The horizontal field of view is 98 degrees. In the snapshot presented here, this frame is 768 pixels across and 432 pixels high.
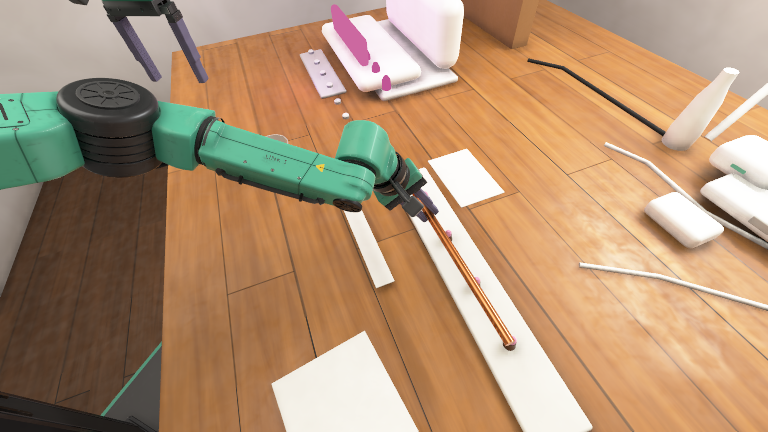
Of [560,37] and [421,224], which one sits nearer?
[421,224]

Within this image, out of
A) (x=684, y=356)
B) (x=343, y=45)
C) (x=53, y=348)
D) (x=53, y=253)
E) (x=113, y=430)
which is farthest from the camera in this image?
(x=53, y=253)

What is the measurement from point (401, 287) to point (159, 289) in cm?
139.6

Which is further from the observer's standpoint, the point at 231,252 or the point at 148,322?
the point at 148,322

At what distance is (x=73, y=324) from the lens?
1463 mm

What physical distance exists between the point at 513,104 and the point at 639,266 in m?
0.59

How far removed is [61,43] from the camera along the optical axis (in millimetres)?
1682

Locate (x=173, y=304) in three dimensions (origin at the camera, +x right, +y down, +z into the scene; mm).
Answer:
(-425, 179, 678)

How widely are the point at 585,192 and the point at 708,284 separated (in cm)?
28.4

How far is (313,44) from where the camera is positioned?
54.56 inches

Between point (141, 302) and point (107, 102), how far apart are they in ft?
4.90

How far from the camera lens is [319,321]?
63.9 cm

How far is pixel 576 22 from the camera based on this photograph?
1.39 meters

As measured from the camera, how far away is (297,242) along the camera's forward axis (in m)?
0.76

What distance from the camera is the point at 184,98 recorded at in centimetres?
117.3

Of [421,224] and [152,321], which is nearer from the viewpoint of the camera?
[421,224]

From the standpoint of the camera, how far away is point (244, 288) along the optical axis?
2.270 feet

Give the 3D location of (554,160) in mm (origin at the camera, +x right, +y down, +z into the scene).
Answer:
(447, -146, 881)

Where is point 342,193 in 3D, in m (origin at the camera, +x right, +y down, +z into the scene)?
(-0.053, -0.029, 0.432)

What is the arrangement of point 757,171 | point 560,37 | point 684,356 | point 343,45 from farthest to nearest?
point 560,37 > point 343,45 > point 757,171 > point 684,356

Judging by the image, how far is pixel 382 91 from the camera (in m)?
1.09

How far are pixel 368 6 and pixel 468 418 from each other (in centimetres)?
226.0

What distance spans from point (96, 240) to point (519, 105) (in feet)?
6.89
